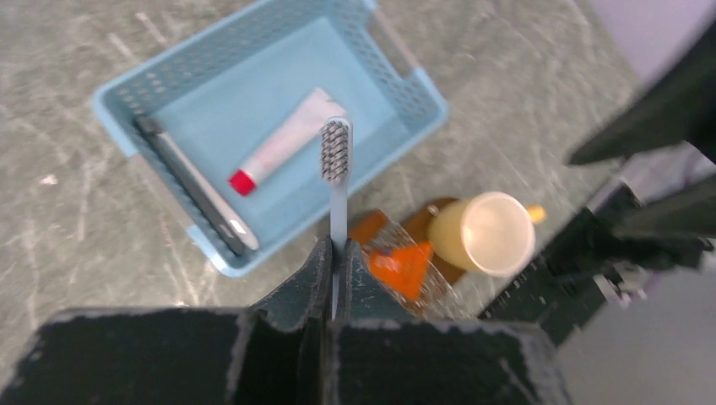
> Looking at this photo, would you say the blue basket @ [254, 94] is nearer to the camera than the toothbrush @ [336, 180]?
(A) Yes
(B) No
B
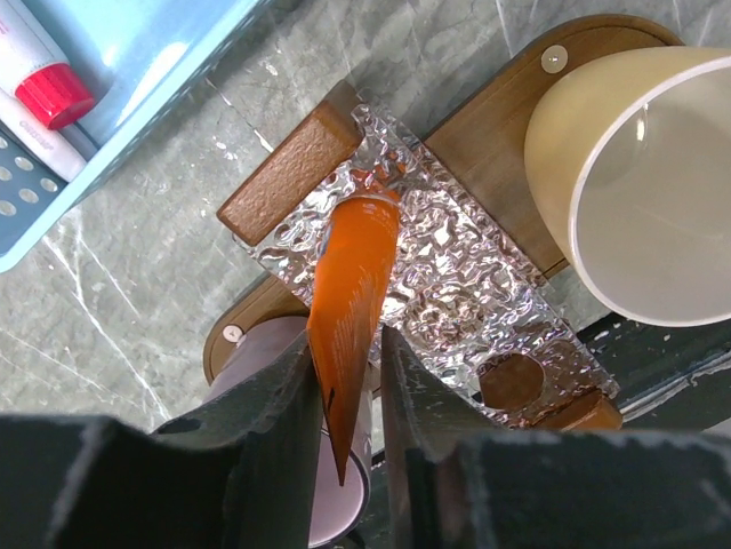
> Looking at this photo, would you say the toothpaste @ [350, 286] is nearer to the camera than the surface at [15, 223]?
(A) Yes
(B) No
A
